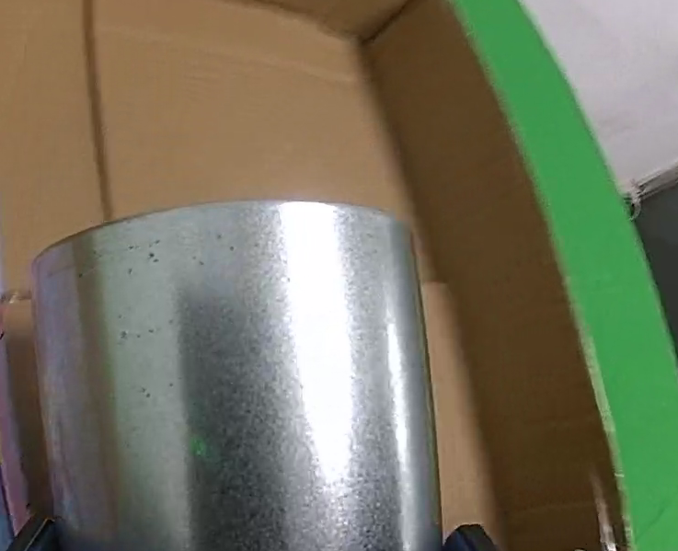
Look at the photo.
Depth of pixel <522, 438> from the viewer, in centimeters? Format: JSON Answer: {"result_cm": 24.9}
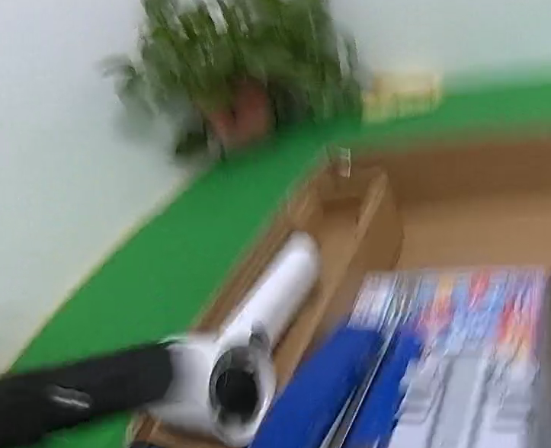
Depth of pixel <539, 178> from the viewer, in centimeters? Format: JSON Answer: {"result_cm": 36.6}
